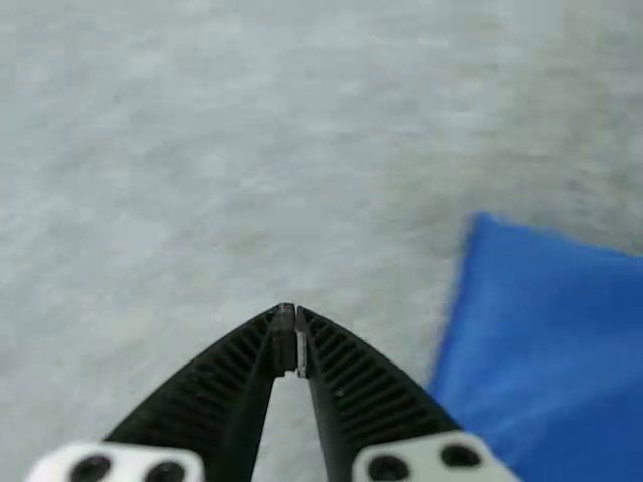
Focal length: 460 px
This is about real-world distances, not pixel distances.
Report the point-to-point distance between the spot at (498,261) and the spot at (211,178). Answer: 12.0 cm
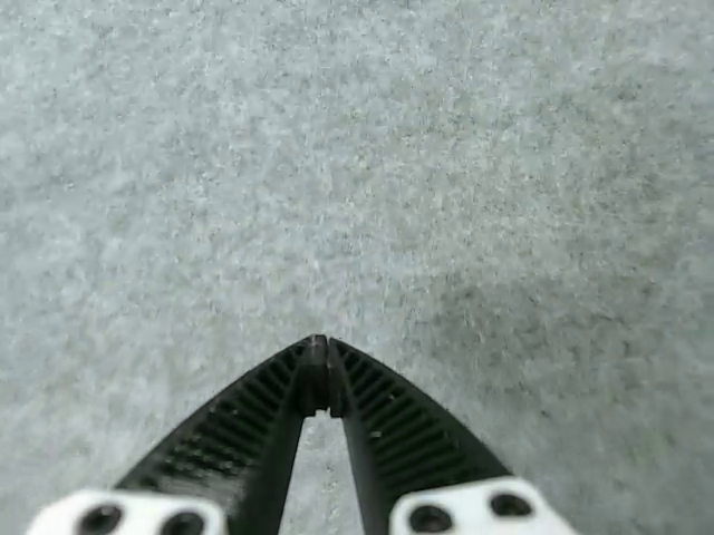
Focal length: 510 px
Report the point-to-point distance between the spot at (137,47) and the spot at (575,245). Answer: 21.1 cm
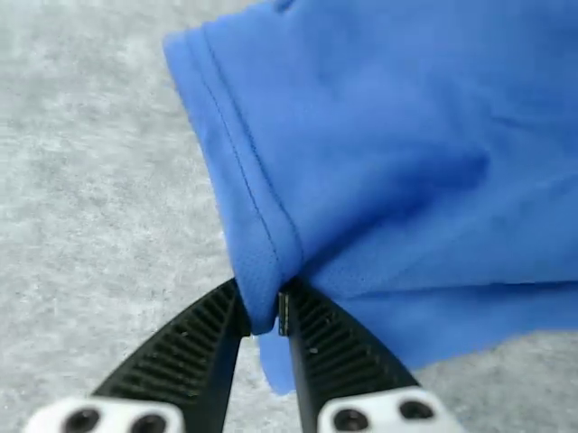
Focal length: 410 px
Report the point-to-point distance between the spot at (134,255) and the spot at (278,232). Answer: 7.5 cm
